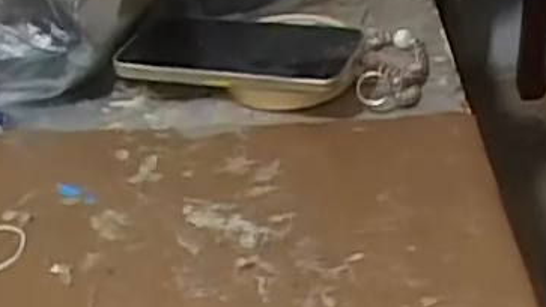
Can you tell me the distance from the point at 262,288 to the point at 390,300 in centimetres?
6.3

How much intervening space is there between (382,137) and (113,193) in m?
0.17

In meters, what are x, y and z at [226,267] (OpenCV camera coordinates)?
(-0.024, 0.058, 0.442)

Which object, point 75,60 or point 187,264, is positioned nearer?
point 187,264

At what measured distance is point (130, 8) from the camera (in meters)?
0.59

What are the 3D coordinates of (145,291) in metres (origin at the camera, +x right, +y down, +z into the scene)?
(-0.064, 0.069, 0.433)

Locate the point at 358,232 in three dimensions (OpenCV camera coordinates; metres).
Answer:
(0.046, 0.042, 0.455)

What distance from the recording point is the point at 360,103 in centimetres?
55.1

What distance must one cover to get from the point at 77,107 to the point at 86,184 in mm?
105

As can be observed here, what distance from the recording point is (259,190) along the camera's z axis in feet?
1.62

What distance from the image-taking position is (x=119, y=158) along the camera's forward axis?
0.53 m

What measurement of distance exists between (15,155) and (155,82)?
10.0cm

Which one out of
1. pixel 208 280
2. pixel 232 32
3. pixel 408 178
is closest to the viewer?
pixel 208 280

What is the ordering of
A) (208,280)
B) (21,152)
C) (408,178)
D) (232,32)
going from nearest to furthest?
(208,280) → (408,178) → (21,152) → (232,32)

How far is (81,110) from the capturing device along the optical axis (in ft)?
1.96

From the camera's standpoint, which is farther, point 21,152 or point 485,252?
point 21,152

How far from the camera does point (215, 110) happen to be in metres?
0.57

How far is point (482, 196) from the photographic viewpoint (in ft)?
1.53

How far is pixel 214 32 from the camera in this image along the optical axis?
1.992 ft

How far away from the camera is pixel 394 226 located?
0.46 m

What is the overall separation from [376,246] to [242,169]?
104mm

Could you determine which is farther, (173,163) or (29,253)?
(173,163)

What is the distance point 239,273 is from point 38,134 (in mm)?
197
